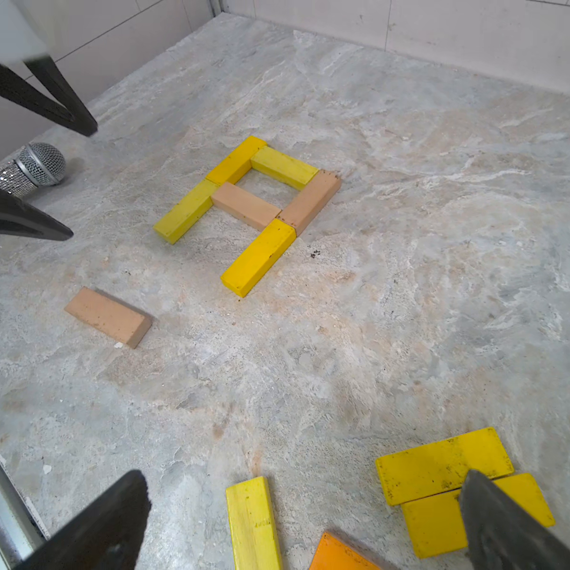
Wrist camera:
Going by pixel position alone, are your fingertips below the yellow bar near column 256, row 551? No.
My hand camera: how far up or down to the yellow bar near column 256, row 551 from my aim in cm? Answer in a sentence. Aligning the fingers with the yellow bar near column 256, row 551, as seen in the wrist camera, takes a vertical move of 15.3 centimeters down.
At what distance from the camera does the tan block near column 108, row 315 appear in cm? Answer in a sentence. Relative to the camera, the tan block near column 108, row 315 sits at a depth of 32.2 centimeters.
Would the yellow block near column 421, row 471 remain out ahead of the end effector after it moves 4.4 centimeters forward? Yes
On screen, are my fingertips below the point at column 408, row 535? No.
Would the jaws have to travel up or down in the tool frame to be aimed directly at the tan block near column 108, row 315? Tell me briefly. Shift down.
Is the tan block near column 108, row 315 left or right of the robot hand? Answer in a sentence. The side of the gripper that the tan block near column 108, row 315 is on is the left.
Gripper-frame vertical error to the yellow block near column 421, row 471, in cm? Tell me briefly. It's 11.5 centimeters down.
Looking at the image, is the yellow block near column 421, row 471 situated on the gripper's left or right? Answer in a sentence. To bring the tool in line with the yellow block near column 421, row 471, nudge it right.
